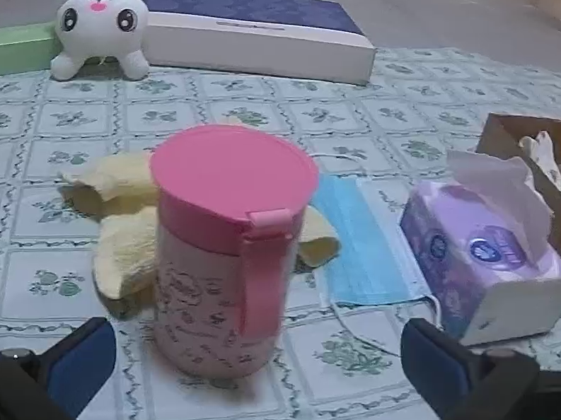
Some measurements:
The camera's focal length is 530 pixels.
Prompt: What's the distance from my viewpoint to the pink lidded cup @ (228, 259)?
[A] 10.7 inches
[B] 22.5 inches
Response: A

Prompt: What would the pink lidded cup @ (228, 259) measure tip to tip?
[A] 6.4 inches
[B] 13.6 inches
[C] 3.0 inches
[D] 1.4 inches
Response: A

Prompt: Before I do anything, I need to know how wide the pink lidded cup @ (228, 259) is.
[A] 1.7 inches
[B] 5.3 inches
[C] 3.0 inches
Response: C

